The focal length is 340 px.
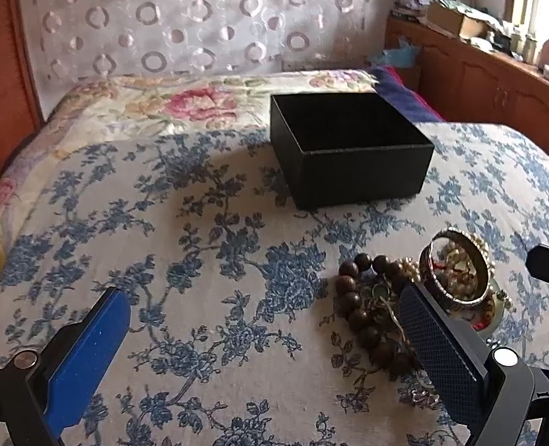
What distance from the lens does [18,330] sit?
7.16 inches

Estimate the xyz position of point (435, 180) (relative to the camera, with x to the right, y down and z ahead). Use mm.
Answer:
(172, -42, 328)

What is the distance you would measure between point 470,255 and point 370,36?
2256 millimetres

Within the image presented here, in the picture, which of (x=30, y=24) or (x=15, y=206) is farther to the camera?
(x=30, y=24)

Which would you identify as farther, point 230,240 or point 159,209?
point 159,209

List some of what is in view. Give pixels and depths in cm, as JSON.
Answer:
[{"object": "blue-flowered bedspread", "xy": [178, 259], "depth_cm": 24.5}, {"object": "black box", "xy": [347, 150], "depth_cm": 25.4}]

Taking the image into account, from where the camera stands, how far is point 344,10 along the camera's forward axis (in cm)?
184.1

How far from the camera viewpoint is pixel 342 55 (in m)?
2.044

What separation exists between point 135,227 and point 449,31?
193.9 centimetres

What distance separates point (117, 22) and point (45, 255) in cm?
200.1

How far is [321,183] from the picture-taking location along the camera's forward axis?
272 mm

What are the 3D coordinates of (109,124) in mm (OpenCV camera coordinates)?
(-546, -316, 980)

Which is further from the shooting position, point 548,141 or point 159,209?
point 548,141

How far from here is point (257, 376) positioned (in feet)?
0.594

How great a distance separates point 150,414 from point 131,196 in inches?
8.07

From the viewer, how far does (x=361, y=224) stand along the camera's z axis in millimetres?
279

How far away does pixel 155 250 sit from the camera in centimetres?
25.0

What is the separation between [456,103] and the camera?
1.559 metres
